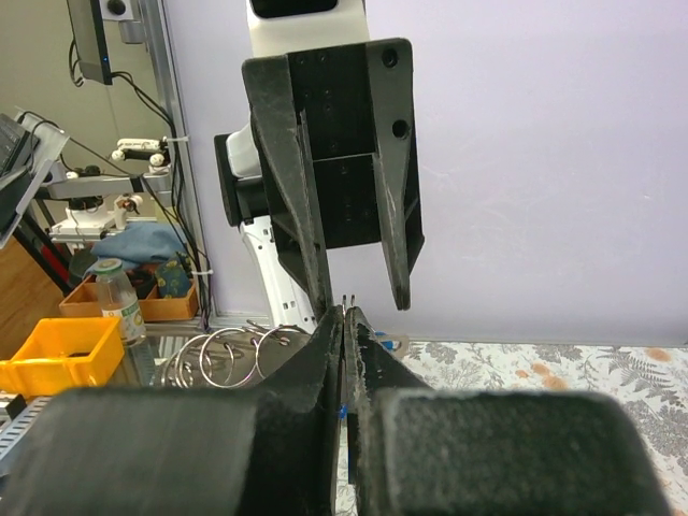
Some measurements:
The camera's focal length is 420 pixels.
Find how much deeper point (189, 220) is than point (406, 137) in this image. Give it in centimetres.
roughly 60.8 centimeters
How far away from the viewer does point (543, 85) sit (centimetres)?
roughly 67.3 centimeters
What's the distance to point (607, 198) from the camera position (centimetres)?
roughly 74.6 centimeters
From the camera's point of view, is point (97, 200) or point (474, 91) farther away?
point (97, 200)
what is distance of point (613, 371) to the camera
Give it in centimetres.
roughly 73.5 centimeters
